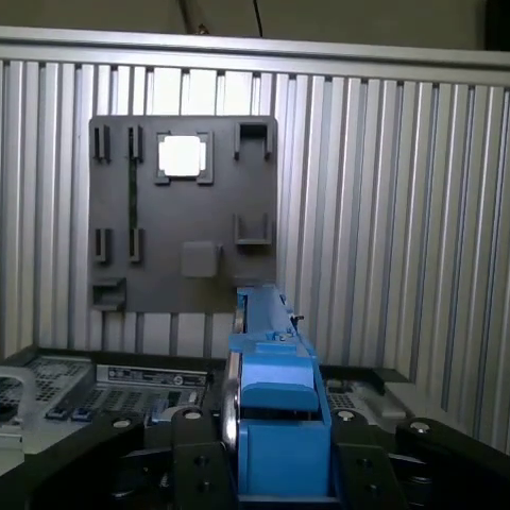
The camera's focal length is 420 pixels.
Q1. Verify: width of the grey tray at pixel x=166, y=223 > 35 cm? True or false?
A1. False

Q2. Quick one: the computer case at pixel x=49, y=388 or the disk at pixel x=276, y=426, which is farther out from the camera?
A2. The computer case

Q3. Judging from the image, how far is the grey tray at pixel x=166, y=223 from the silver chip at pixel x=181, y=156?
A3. 7.3 cm

